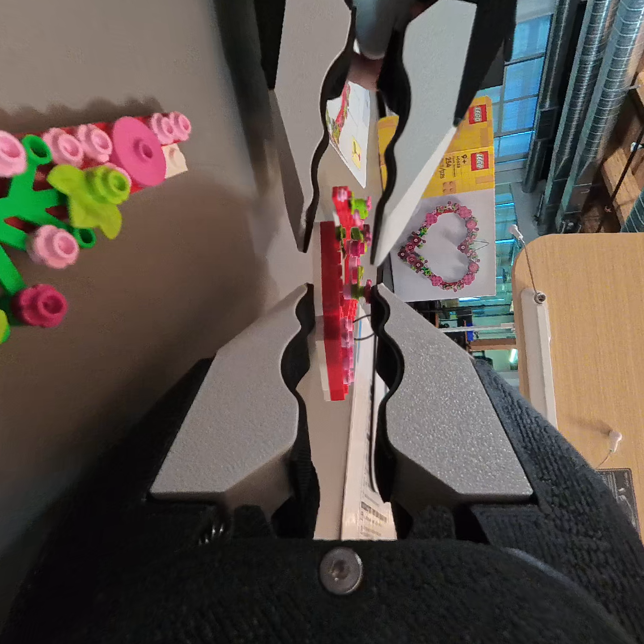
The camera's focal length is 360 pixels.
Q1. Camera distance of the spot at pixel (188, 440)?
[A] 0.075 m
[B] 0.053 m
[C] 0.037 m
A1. A

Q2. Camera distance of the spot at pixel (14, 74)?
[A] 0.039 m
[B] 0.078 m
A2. B

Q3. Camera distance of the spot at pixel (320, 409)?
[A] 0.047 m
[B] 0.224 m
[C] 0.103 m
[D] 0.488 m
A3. B

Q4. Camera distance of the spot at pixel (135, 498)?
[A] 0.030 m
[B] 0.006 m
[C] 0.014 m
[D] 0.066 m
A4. D

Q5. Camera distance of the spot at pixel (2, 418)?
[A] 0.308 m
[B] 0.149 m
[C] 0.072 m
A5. C

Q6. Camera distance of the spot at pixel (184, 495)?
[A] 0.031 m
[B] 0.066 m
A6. B

